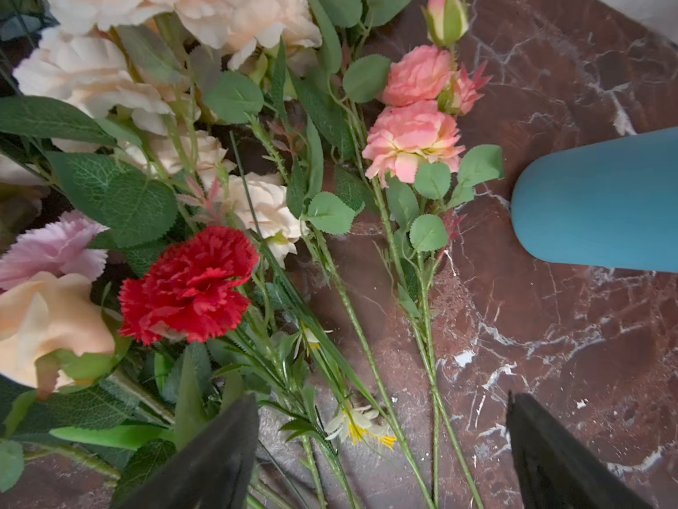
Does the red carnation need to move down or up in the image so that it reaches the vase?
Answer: Up
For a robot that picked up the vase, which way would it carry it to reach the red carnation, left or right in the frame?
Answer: Left
